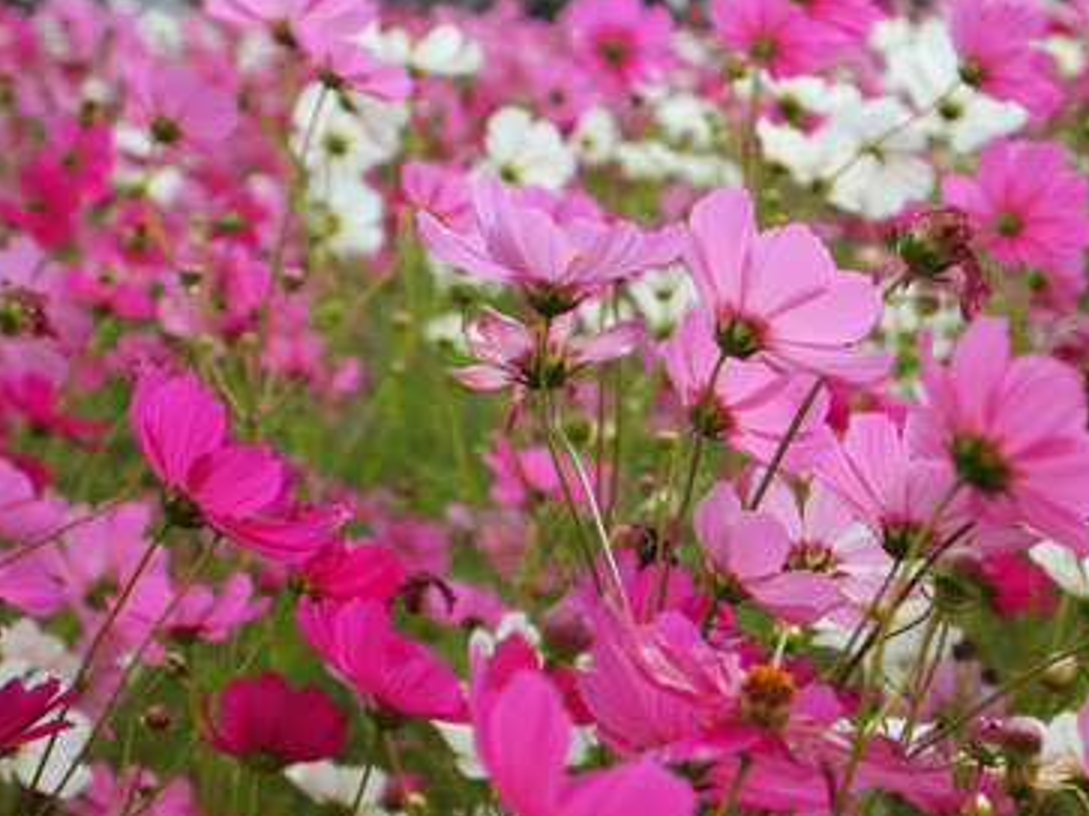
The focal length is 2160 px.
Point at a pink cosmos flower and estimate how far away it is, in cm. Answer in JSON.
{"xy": [547, 250], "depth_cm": 62.0}
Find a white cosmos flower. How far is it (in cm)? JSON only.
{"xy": [346, 793], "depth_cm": 95.0}
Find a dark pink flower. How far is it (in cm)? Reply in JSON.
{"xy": [1018, 439], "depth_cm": 55.0}
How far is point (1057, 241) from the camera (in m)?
0.96
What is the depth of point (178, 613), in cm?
79.1
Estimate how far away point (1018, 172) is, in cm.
95.2
